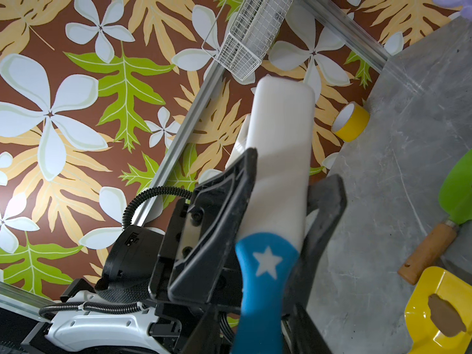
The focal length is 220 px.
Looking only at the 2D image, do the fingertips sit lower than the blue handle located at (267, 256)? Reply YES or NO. YES
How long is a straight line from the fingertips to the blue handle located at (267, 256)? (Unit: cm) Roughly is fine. 3
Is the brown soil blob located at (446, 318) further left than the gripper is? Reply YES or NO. NO
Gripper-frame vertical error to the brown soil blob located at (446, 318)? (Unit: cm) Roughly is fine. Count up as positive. -13
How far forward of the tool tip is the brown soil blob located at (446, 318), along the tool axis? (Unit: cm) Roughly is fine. 9
